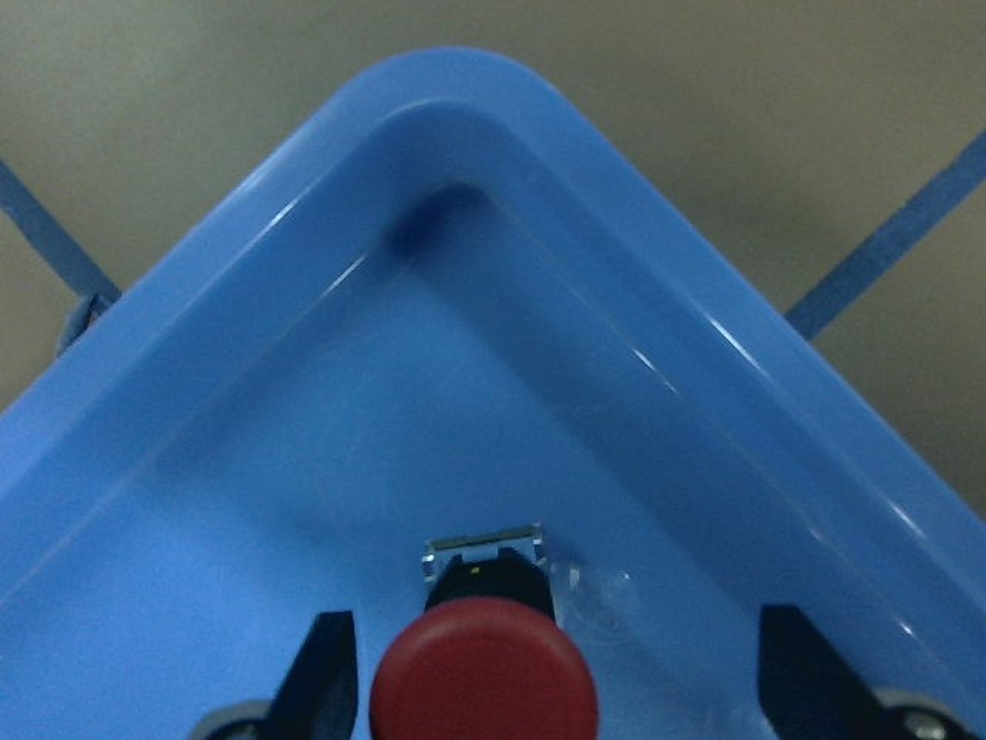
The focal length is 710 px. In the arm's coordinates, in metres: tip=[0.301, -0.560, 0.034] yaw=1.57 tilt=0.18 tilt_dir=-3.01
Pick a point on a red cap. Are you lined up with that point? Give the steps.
Red cap: at (484, 669)
Where the gripper would land: (552, 629)
Offset right in the image ≈ -0.013 m
Offset up in the image ≈ 0.007 m, ignoring height (the point only appears below the landing spot because of the viewpoint)
Image right, in the arm's axes = (cos(yaw), sin(yaw)) = (cos(1.57), sin(1.57)) = (0.001, 1.000)
Image up, in the arm's axes = (-sin(yaw), cos(yaw)) = (-1.000, 0.001)
Move = offset right × image right + offset up × image up = -0.013 × (0.001, 1.000) + 0.007 × (-1.000, 0.001) = (-0.007, -0.013) m
Goal = tip + move = (0.301, -0.560) + (-0.007, -0.013) = (0.294, -0.573) m
Distance to move = √((-0.007)² + (-0.013)²) = 0.015 m
Lined up (within 0.02 m)? 0.015 < 0.02, so yes
